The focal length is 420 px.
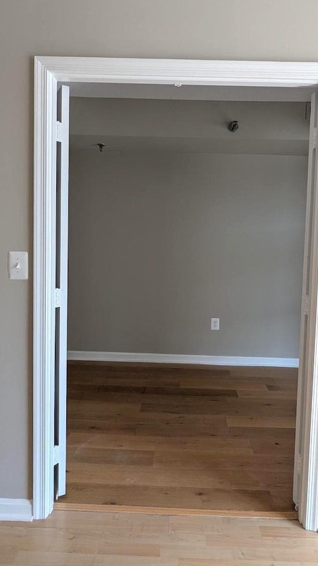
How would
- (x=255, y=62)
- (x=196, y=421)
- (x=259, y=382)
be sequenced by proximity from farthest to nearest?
(x=259, y=382), (x=196, y=421), (x=255, y=62)

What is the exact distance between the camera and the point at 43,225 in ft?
6.49

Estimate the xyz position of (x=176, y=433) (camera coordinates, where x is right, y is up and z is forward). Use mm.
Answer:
(122, -1038, 2983)

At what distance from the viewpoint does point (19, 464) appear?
212cm

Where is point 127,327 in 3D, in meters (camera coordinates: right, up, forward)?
(-0.32, -0.45, 4.46)

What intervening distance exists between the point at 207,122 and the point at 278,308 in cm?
203

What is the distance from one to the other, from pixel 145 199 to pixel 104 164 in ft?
1.81

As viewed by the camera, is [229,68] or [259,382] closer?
[229,68]

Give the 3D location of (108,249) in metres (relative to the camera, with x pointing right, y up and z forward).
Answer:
(-0.52, 0.35, 4.38)

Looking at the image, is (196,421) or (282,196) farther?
(282,196)

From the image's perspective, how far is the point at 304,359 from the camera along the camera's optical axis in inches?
81.5

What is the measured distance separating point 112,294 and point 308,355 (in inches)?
107

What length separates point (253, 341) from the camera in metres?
4.40

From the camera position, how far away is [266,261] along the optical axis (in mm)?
4307

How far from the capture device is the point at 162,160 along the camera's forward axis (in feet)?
13.8

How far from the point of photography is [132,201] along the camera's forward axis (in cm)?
430

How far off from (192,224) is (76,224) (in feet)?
3.93

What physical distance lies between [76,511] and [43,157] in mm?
1724

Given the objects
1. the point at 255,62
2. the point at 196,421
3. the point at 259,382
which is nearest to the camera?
the point at 255,62

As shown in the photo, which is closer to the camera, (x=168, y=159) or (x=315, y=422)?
(x=315, y=422)

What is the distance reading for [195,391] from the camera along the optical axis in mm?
3747

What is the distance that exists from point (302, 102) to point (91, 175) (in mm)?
2132

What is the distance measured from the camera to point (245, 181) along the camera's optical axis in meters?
4.20
